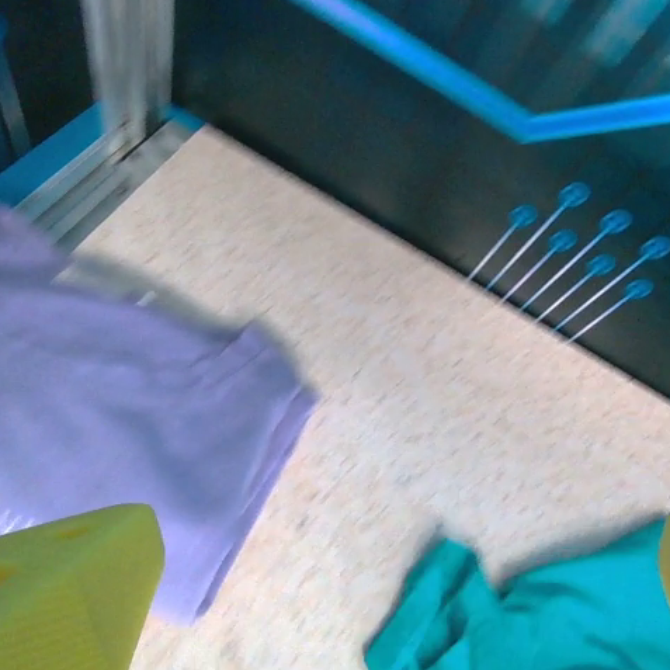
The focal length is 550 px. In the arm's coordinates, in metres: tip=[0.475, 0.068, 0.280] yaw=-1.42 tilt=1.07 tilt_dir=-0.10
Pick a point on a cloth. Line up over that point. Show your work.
Cloth: at (94, 402)
Going straight down, the gripper lands at: (221, 620)
Gap right in the picture ≈ -0.086 m
Gap up in the picture ≈ 0.097 m
Picture right, in the arm's axes = (cos(yaw), sin(yaw)) = (cos(-1.42), sin(-1.42)) = (0.150, -0.989)
Picture up, in the arm's axes = (-sin(yaw), cos(yaw)) = (0.989, 0.150)
Move = gap right * picture right + gap up * picture up = -0.086 * (0.150, -0.989) + 0.097 * (0.989, 0.150) = (0.083, 0.100) m
Goal = tip + move = (0.475, 0.068) + (0.083, 0.100) = (0.558, 0.168) m
Length of the move = sqrt(0.083^2 + 0.100^2) = 0.130 m
Lined up already (within 0.02 m)? 0.130 >= 0.02, so no
